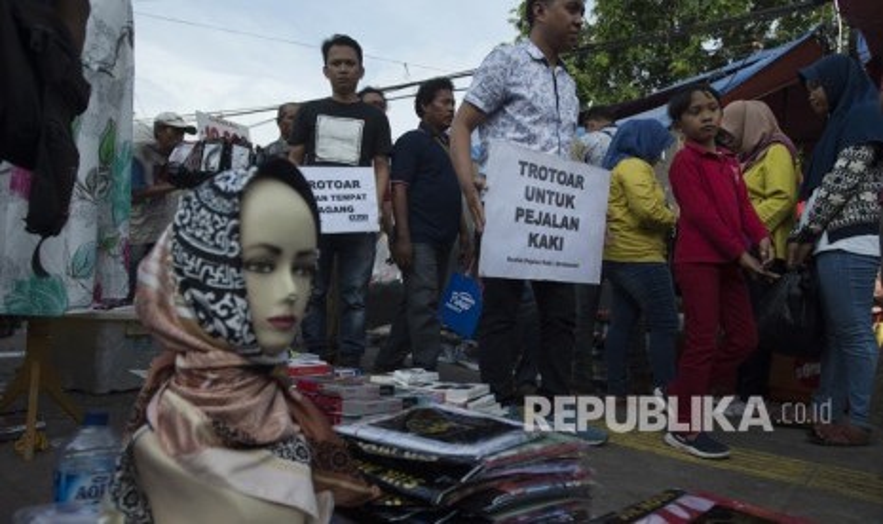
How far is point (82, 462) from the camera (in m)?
1.863
